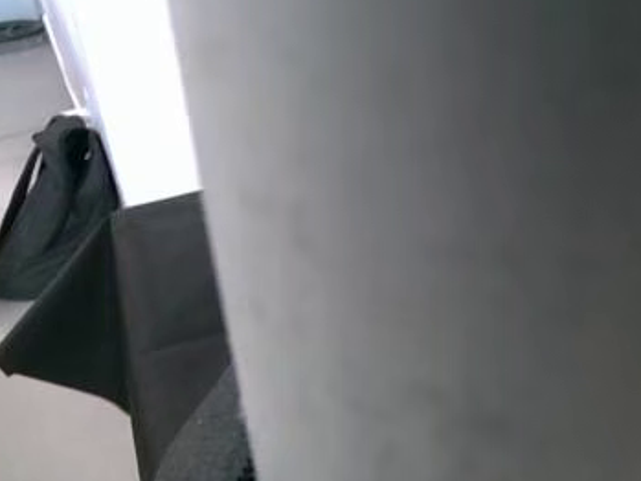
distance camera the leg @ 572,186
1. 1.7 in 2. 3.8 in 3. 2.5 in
1.
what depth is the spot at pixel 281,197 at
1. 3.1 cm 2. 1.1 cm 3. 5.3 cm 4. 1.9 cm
3.
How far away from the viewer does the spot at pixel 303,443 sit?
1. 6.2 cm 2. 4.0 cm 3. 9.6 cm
1.
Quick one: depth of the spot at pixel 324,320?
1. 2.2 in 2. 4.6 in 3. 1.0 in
1.
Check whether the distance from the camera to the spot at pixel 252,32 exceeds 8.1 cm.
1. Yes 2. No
2.
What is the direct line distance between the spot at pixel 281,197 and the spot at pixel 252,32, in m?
0.012 m
